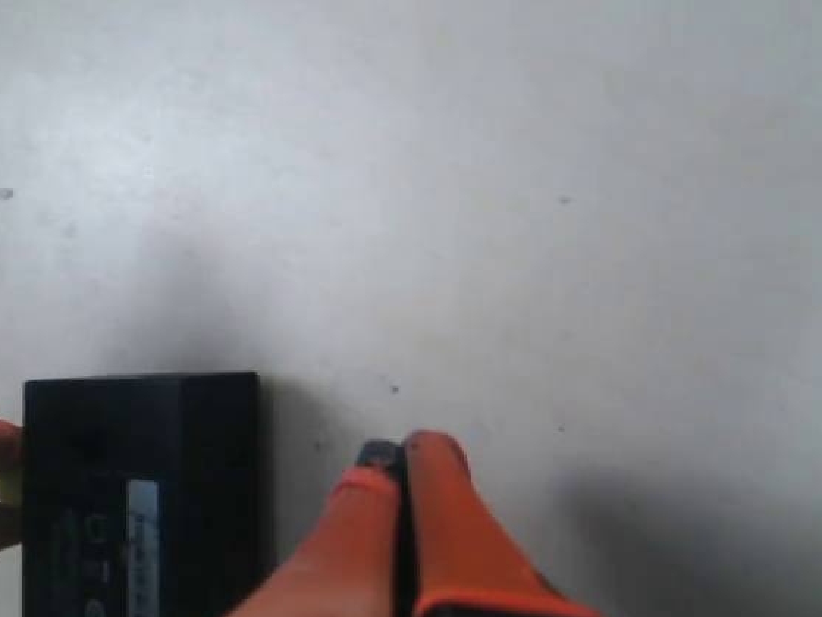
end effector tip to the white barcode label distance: 6 cm
